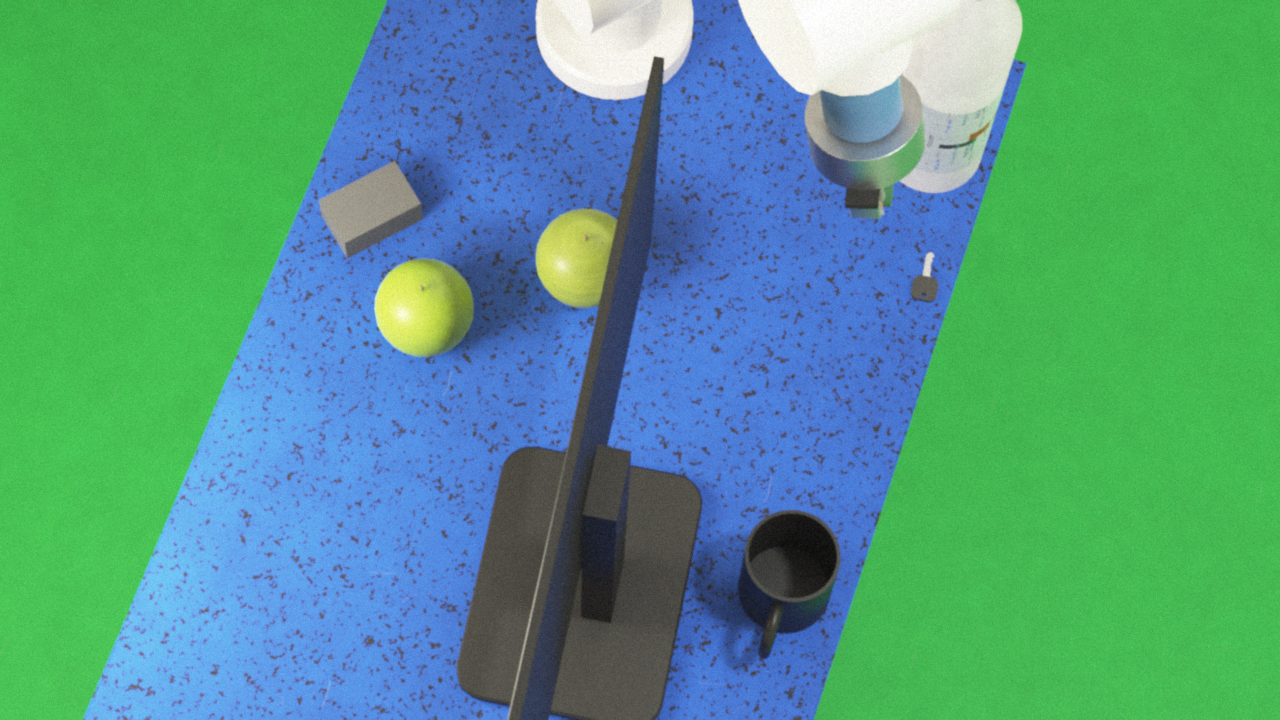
Operator: The key vs the monitor, which is nearer the lens?
Robot: The monitor
Operator: Planning a pinch grasp: is the block narrower than the 0.07 m finger gap?
Robot: Yep
Operator: What's the distance from my viewpoint to the mug?
Robot: 2.31 m
Operator: In three-dimensional space, how far apart are the monitor located at (x=587, y=527) and the mug located at (x=788, y=573)?
Robot: 0.30 m
